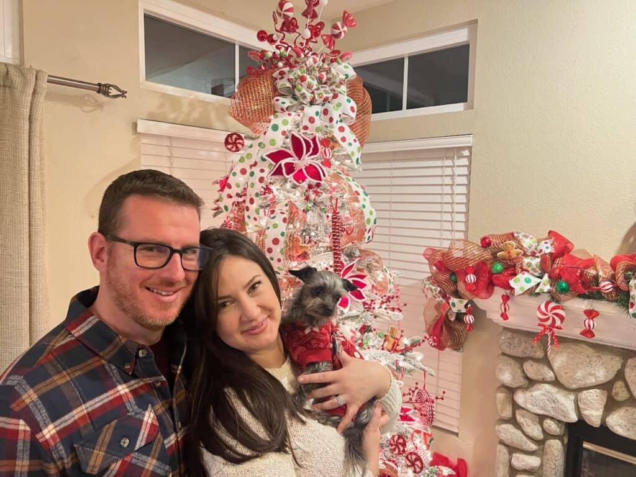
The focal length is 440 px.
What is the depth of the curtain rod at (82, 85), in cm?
198.6
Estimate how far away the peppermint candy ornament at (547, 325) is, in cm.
213.7
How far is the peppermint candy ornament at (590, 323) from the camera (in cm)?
206.2
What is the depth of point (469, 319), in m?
2.514
